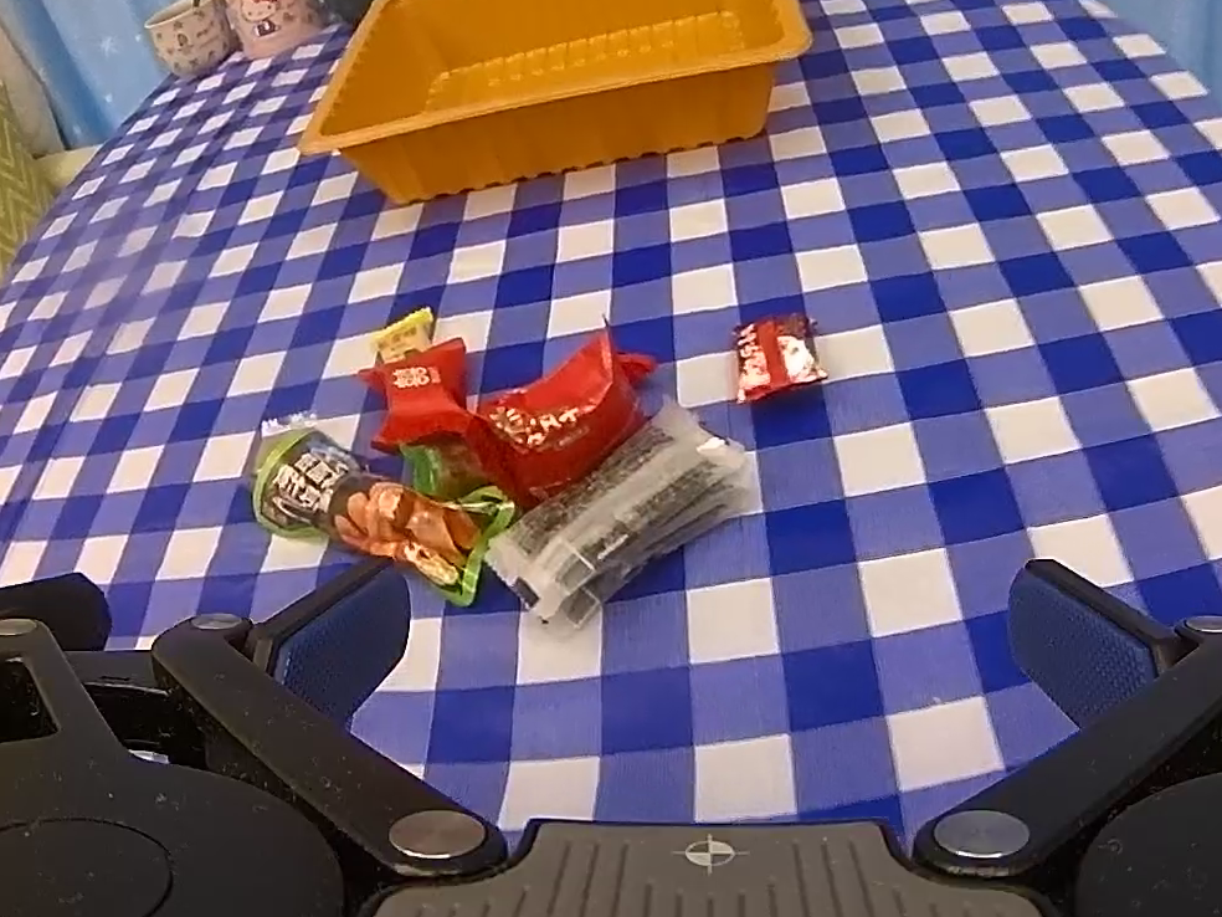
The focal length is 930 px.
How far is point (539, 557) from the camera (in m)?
0.290
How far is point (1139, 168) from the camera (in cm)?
41.5
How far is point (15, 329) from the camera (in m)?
0.505
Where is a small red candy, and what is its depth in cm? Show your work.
Position in the image: (775, 351)
Endpoints: (737, 366), (812, 344)
Size in the image = √((812 − 737)² + (366 − 344)²) = 78 px
Real size ≈ 2.9 cm
Depth = focal length × real size ÷ size in the image = 930 × 2.9 ÷ 78 = 34.6 cm
